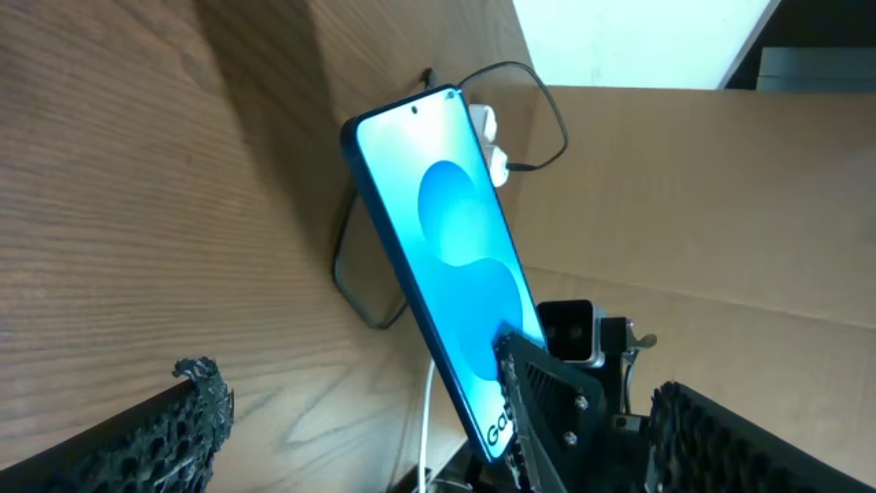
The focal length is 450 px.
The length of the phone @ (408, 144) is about 0.157 metres.
